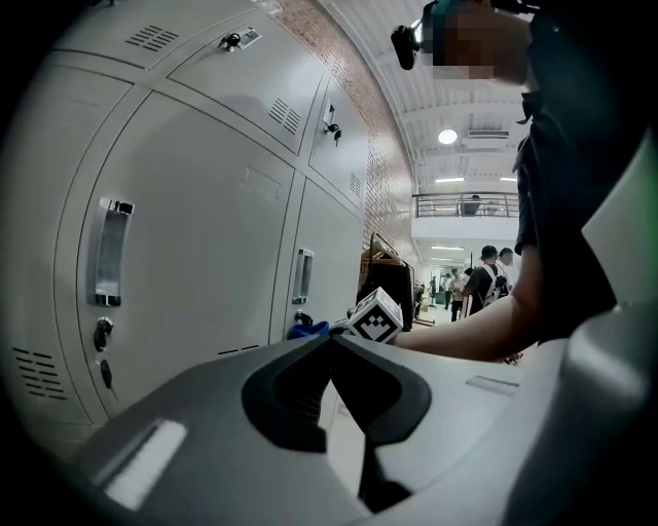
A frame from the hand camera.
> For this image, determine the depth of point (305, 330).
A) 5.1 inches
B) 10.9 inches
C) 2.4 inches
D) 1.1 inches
B
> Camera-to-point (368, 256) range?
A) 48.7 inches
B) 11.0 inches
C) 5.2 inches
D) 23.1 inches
A
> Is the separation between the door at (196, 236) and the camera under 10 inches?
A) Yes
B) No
A
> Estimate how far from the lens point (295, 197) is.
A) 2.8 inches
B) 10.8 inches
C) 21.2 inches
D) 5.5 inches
B
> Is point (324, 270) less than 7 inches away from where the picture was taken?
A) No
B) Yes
A
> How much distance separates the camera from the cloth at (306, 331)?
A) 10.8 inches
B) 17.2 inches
A
